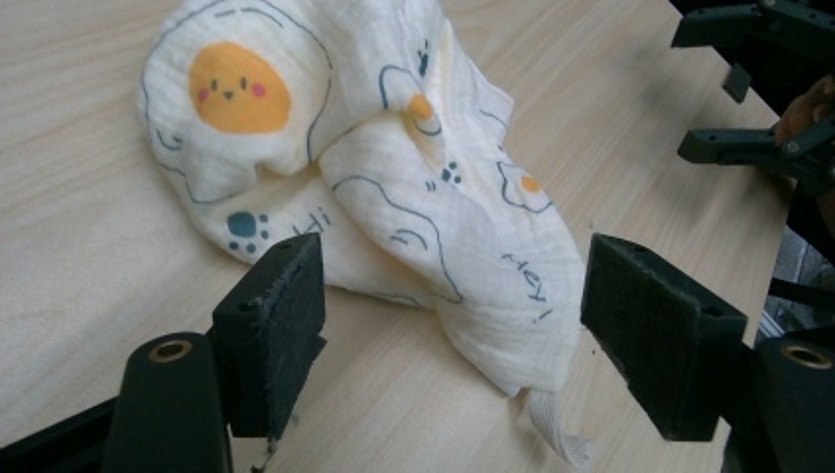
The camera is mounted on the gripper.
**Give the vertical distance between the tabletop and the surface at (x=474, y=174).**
0.016 metres.

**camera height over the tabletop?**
0.155 metres.

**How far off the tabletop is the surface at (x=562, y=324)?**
0.026 metres.

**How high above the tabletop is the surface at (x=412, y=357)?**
0.000 metres.

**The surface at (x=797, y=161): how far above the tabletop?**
0.058 metres.

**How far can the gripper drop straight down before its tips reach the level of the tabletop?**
0.059 metres.

